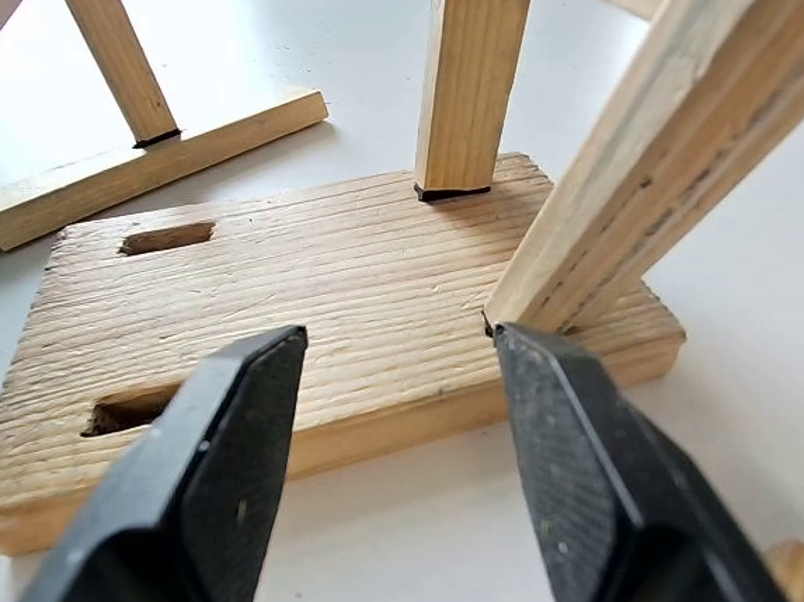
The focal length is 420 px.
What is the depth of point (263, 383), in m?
0.077
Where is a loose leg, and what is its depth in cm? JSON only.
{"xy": [159, 166], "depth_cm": 24.7}
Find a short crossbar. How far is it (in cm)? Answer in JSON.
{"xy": [108, 34], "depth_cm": 21.3}
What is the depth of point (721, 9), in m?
0.063
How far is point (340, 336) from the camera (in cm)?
14.4
